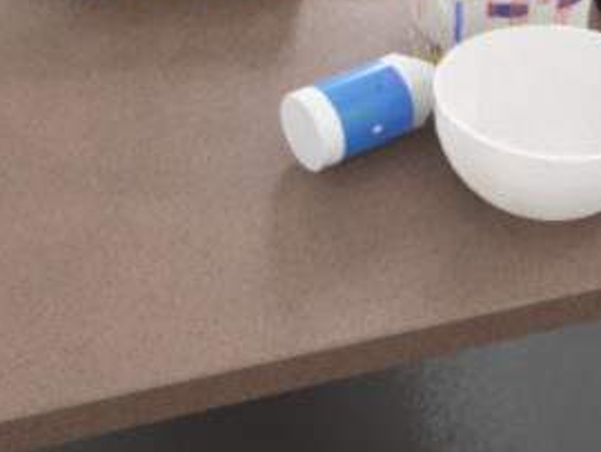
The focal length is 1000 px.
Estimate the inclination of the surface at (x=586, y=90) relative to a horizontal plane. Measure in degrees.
67 degrees
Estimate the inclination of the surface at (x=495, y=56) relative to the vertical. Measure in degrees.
6 degrees
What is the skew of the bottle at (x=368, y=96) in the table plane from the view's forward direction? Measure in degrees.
60 degrees
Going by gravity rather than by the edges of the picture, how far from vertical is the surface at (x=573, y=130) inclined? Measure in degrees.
88 degrees
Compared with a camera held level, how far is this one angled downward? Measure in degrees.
41 degrees
